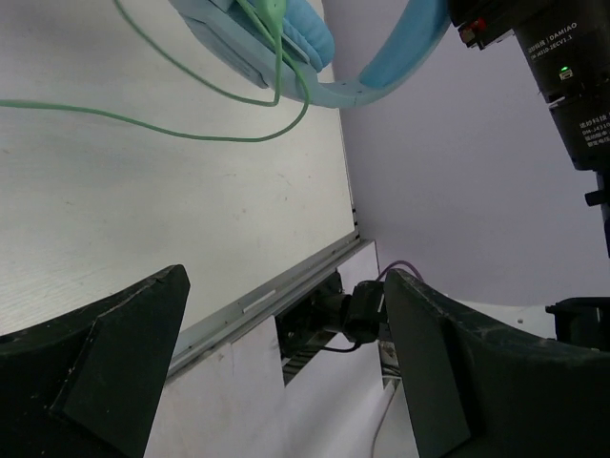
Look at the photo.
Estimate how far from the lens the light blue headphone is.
21.4 centimeters

